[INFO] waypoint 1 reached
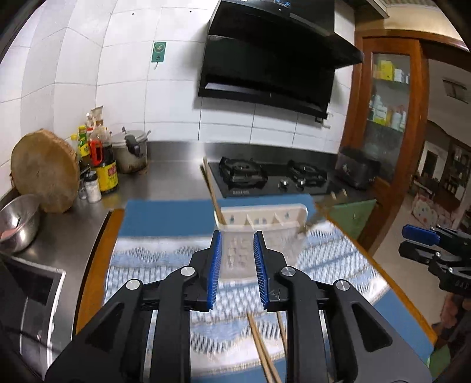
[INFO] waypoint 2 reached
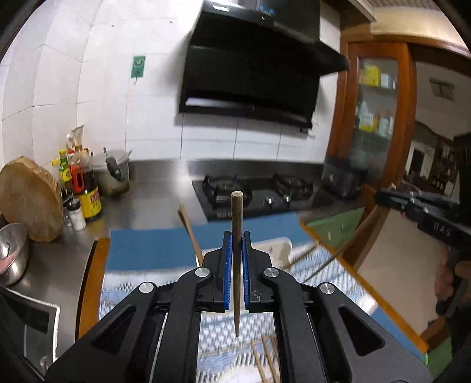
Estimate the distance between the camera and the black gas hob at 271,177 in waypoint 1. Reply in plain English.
The camera is 97.8 centimetres from the black gas hob at 271,177 in waypoint 1.
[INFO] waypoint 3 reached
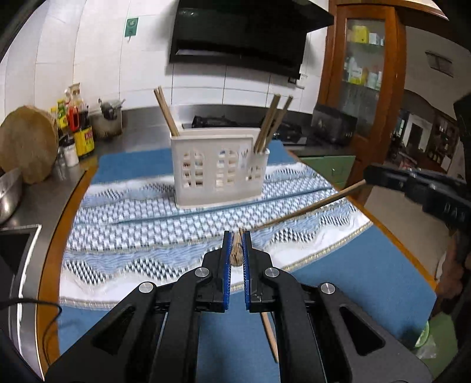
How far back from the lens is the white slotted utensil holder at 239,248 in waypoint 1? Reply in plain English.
Maybe 30.6 centimetres.
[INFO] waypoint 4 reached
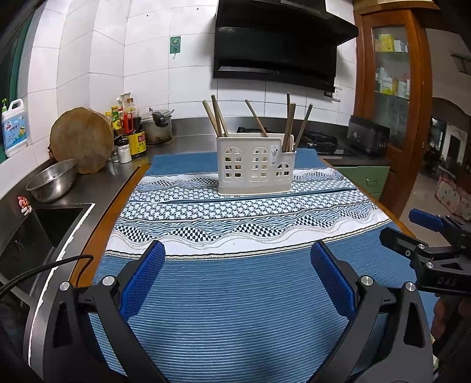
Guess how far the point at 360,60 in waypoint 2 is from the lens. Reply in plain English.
About 93.0 centimetres.
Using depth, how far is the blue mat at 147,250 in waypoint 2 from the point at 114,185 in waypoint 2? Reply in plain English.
~44.8 centimetres
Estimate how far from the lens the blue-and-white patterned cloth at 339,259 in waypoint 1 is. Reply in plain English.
42.1 centimetres from the camera.
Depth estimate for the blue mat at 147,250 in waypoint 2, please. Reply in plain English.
Depth: 45.5 centimetres.
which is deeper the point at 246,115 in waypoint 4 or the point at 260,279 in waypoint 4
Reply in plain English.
The point at 246,115 in waypoint 4 is further.
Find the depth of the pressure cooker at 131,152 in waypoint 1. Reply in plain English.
It's roughly 70.1 centimetres from the lens.
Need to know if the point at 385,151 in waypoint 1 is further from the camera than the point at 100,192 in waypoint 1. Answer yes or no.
Yes
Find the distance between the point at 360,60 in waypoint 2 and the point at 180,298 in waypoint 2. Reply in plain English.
~173.8 centimetres
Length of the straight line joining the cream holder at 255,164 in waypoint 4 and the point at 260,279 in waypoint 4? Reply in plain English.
About 25.7 centimetres, straight-line.
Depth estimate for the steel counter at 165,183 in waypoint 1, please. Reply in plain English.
That's 75.3 centimetres.
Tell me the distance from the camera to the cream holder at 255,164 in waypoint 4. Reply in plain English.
Approximately 41.7 centimetres.
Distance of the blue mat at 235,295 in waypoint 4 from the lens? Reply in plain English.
The blue mat at 235,295 in waypoint 4 sits about 22.7 centimetres away.
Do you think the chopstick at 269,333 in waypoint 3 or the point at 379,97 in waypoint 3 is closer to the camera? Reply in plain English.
The nearer one is the chopstick at 269,333 in waypoint 3.
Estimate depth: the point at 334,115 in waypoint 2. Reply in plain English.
I'd say 127.9 centimetres.
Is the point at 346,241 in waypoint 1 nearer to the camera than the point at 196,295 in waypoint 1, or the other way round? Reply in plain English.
That's the point at 196,295 in waypoint 1.
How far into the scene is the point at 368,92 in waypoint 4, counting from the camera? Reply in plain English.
Approximately 105.8 centimetres.
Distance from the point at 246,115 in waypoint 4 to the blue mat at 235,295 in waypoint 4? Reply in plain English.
Looks like 116.0 centimetres.
